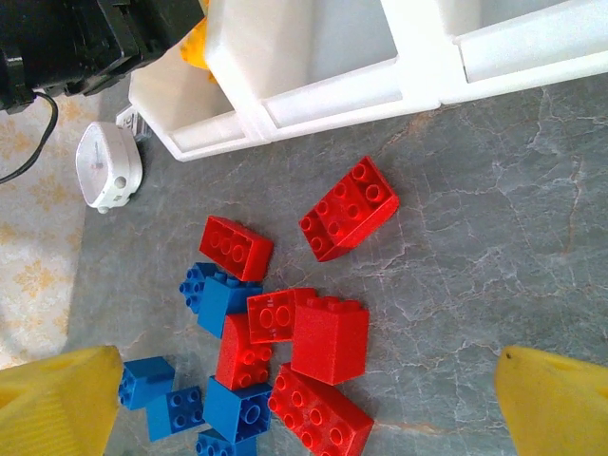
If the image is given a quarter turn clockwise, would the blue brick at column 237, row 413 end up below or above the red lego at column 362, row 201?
above
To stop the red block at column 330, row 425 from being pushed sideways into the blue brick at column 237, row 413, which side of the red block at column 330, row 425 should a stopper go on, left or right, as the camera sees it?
left
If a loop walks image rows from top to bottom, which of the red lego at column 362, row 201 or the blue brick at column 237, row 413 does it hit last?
the blue brick
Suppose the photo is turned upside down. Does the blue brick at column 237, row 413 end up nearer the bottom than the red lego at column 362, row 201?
no
